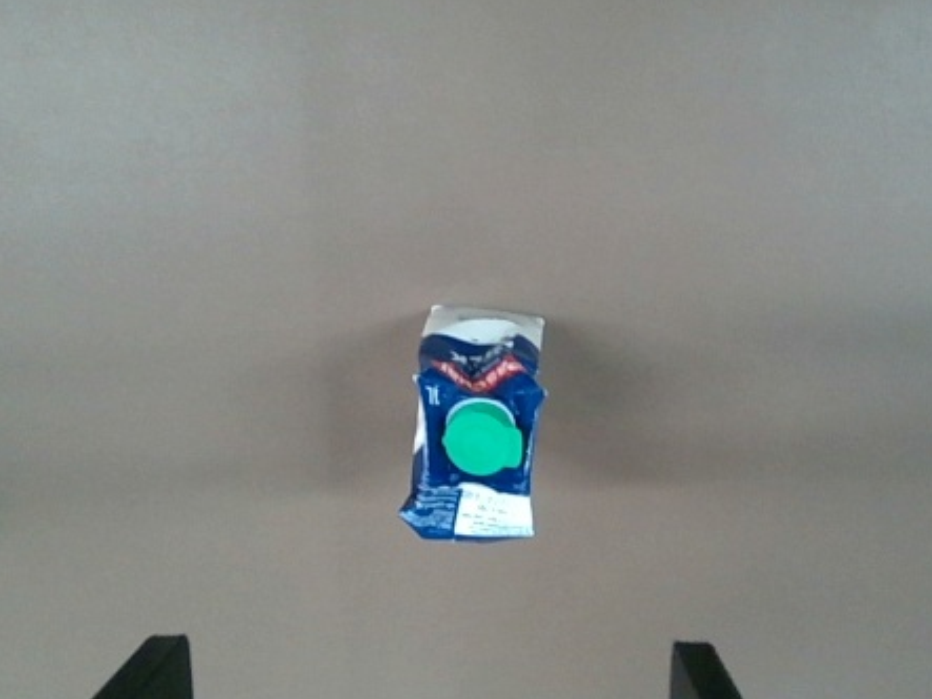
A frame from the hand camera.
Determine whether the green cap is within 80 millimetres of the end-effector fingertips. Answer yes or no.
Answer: No
